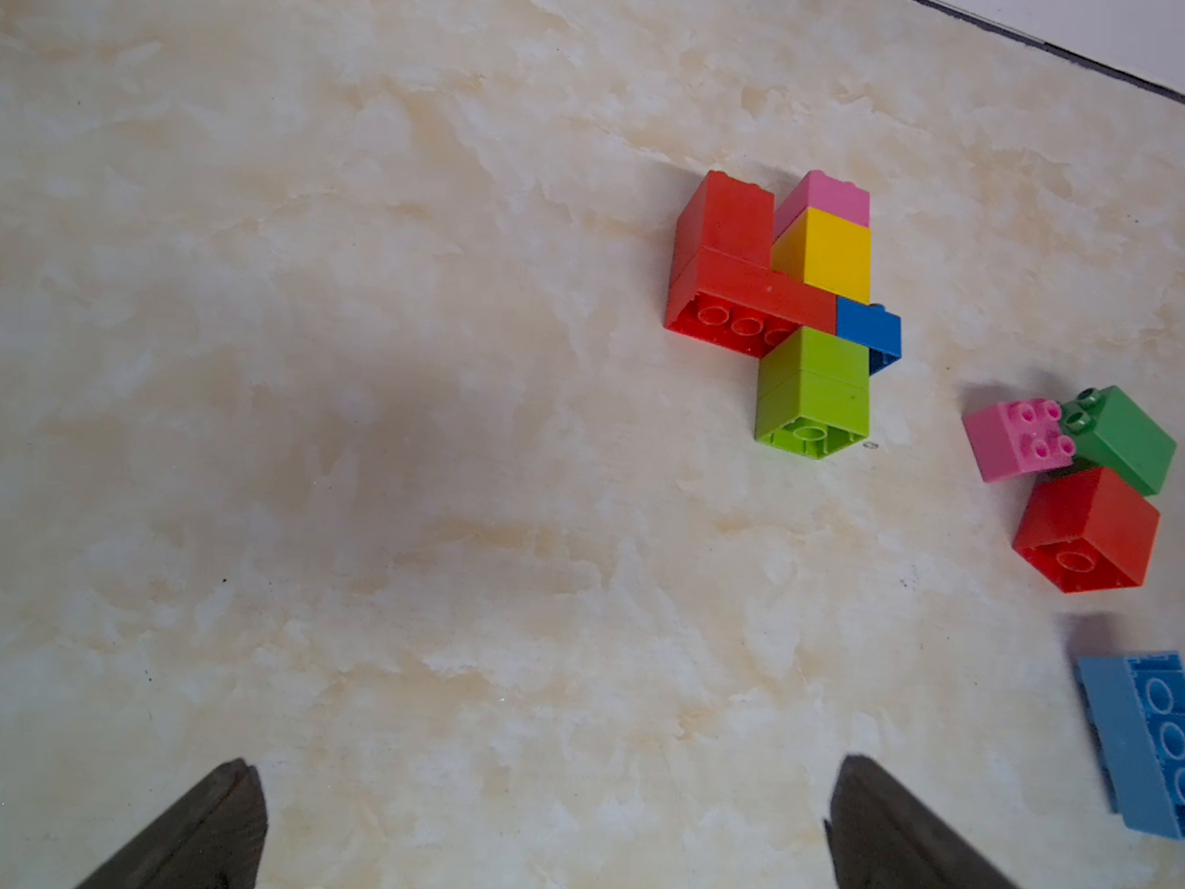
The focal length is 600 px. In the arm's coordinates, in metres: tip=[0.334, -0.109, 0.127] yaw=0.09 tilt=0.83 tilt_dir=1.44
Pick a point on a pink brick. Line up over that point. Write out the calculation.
Pink brick: at (1020, 444)
Spot straight below the gripper: (460, 737)
Error right in the picture ≈ 0.250 m
Error up in the picture ≈ 0.111 m
Picture right, in the arm's axes = (cos(yaw), sin(yaw)) = (cos(0.09), sin(0.09)) = (0.996, 0.090)
Picture up, in the arm's axes = (-sin(yaw), cos(yaw)) = (-0.090, 0.996)
Move = error right × picture right + error up × picture up = 0.250 × (0.996, 0.090) + 0.111 × (-0.090, 0.996) = (0.239, 0.133) m
New position = tip + move = (0.334, -0.109) + (0.239, 0.133) = (0.573, 0.024) m
Length of the move = √(0.239² + 0.133²) = 0.274 m
Lined up before moving (within 0.02 m)? 0.274 ≥ 0.02, so no
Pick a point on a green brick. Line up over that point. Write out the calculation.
Green brick: at (1120, 440)
Spot straight below the gripper: (460, 737)
Error right in the picture ≈ 0.293 m
Error up in the picture ≈ 0.112 m
Picture right, in the arm's axes = (cos(yaw), sin(yaw)) = (cos(0.09), sin(0.09)) = (0.996, 0.090)
Picture up, in the arm's axes = (-sin(yaw), cos(yaw)) = (-0.090, 0.996)
Move = error right × picture right + error up × picture up = 0.293 × (0.996, 0.090) + 0.112 × (-0.090, 0.996) = (0.282, 0.138) m
New position = tip + move = (0.334, -0.109) + (0.282, 0.138) = (0.616, 0.029) m
Length of the move = √(0.282² + 0.138²) = 0.314 m
Lined up before moving (within 0.02 m)? 0.314 ≥ 0.02, so no
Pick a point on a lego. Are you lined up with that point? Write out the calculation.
Lego: at (1091, 524)
Spot straight below the gripper: (460, 737)
Error right in the picture ≈ 0.262 m
Error up in the picture ≈ 0.074 m
Picture right, in the arm's axes = (cos(yaw), sin(yaw)) = (cos(0.09), sin(0.09)) = (0.996, 0.090)
Picture up, in the arm's axes = (-sin(yaw), cos(yaw)) = (-0.090, 0.996)
Move = error right × picture right + error up × picture up = 0.262 × (0.996, 0.090) + 0.074 × (-0.090, 0.996) = (0.254, 0.097) m
New position = tip + move = (0.334, -0.109) + (0.254, 0.097) = (0.588, -0.012) m
Length of the move = √(0.254² + 0.097²) = 0.272 m
Lined up (within 0.02 m)? 0.272 ≥ 0.02, so no
